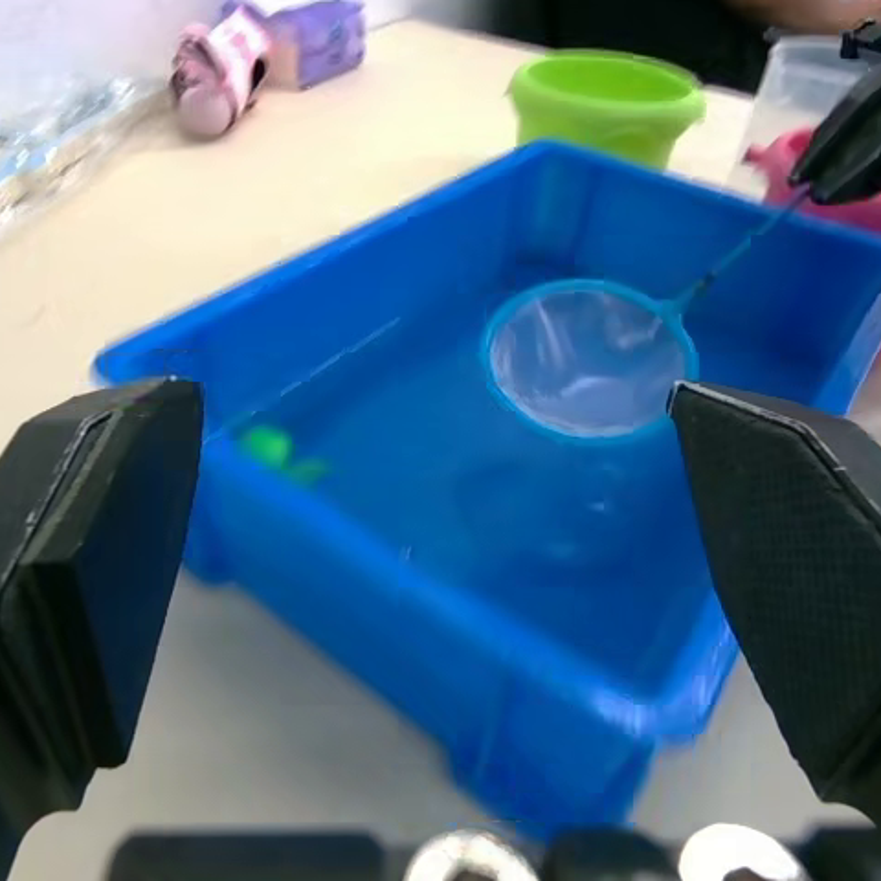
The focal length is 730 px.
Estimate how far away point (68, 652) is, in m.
0.062
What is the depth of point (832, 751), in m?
0.066
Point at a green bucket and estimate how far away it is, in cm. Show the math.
Position in the image: (555, 100)
Edges: (510, 86), (698, 121)
Size in the image = sqrt((698 - 510)^2 + (121 - 86)^2) = 191 px
Real size: about 11.4 cm
Distance from the camera = focal length * real size / size in the image = 730 * 11.4 / 191 = 43.6 cm
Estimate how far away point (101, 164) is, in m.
0.574
